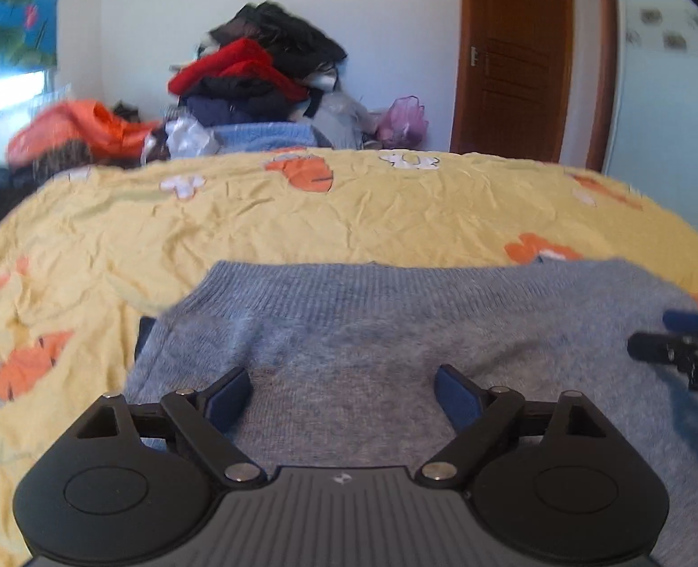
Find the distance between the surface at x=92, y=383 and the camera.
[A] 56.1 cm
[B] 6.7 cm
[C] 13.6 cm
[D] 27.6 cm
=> [C] 13.6 cm
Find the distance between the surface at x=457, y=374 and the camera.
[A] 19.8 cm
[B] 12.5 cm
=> [B] 12.5 cm
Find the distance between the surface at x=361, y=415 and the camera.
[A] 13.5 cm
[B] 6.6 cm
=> [A] 13.5 cm
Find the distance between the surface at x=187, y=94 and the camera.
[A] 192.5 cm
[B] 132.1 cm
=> [B] 132.1 cm
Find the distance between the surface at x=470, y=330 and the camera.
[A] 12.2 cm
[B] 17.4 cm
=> [B] 17.4 cm
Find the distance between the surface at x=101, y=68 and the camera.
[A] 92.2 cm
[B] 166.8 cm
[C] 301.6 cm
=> [B] 166.8 cm
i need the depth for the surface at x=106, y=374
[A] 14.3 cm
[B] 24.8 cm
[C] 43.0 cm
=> [A] 14.3 cm
